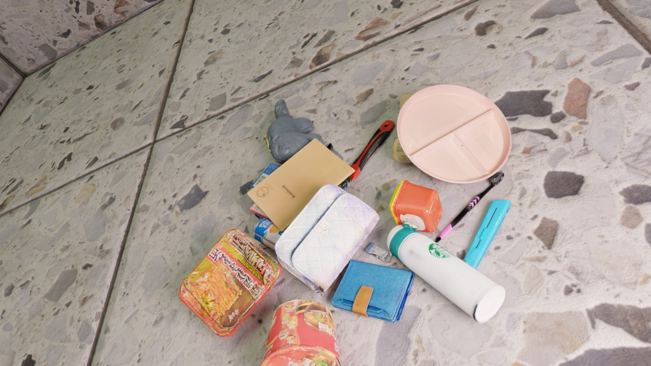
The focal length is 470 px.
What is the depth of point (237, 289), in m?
0.926
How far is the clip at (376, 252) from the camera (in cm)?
90.8
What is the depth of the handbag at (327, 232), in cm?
91.6
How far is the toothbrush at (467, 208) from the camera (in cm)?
88.1
